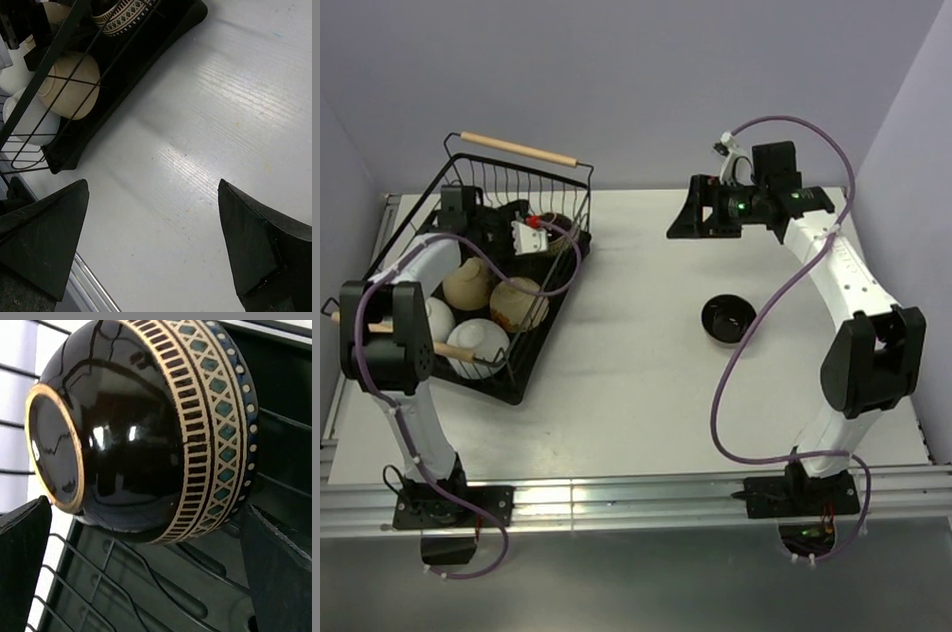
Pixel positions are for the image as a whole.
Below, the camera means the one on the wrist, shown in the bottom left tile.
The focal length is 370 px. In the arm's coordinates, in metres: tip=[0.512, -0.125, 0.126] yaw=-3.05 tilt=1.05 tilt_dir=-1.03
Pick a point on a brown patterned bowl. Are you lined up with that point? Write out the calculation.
Brown patterned bowl: pixel (146, 418)
Spot straight below the gripper: (144, 511)
Error right in the image ~ 0.018 m
Error up in the image ~ 0.033 m
Image right, in the arm's axes = (cos(yaw), sin(yaw)) = (cos(-3.05), sin(-3.05)) = (-0.996, -0.091)
Image up, in the arm's axes = (-sin(yaw), cos(yaw)) = (0.091, -0.996)
Move = error right * image right + error up * image up = 0.018 * (-0.996, -0.091) + 0.033 * (0.091, -0.996) = (-0.015, -0.035) m
Goal = tip + move = (0.512, -0.125) + (-0.015, -0.035) = (0.497, -0.160) m
Distance to move = sqrt((-0.015)**2 + (-0.035)**2) = 0.038 m
Lined up (within 0.02 m)? 0.038 >= 0.02, so no
